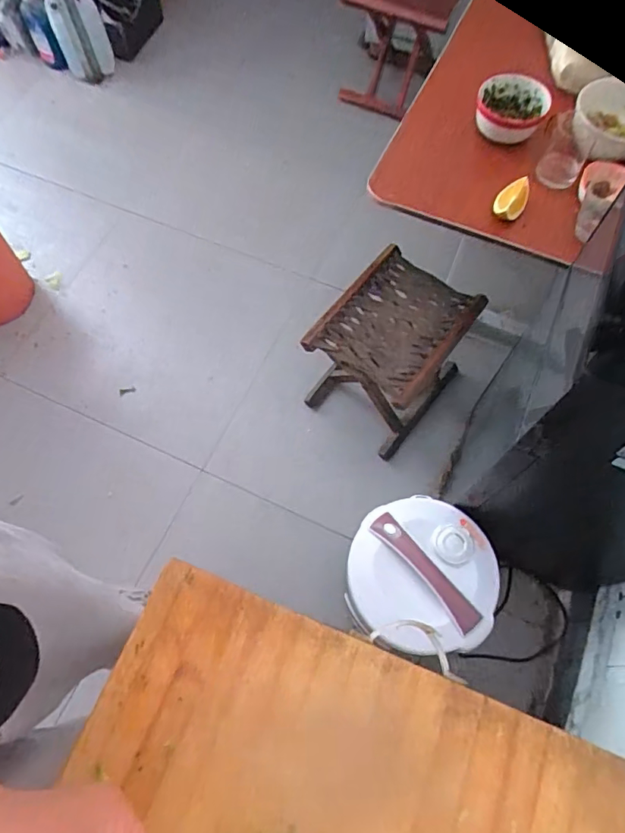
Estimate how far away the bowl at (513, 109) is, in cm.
99.2
